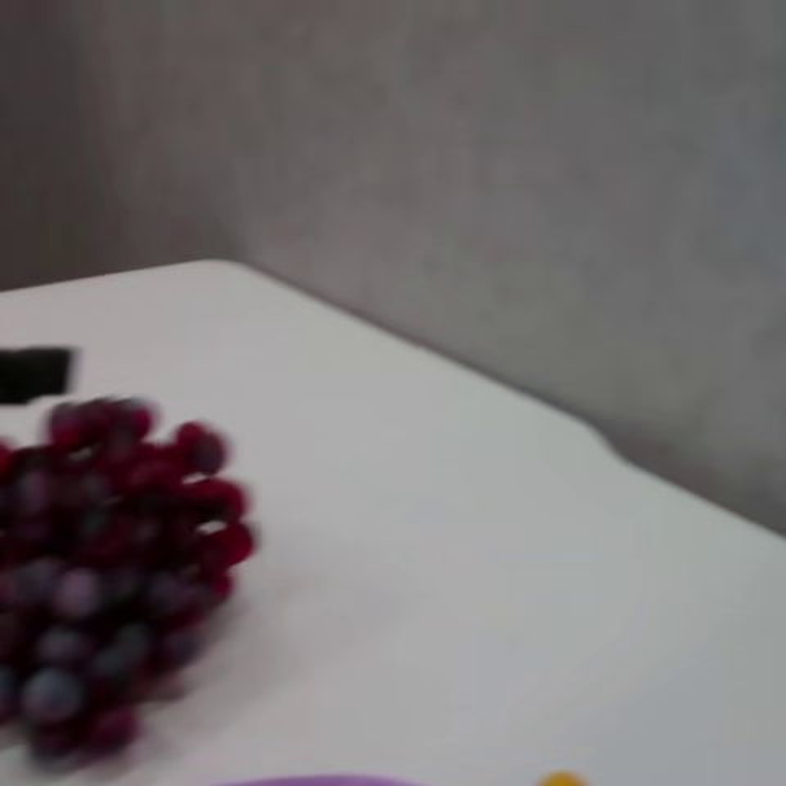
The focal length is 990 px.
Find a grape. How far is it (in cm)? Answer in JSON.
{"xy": [103, 565], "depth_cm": 36.6}
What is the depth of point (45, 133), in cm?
106.6
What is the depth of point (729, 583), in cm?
50.6
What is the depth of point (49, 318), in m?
0.703
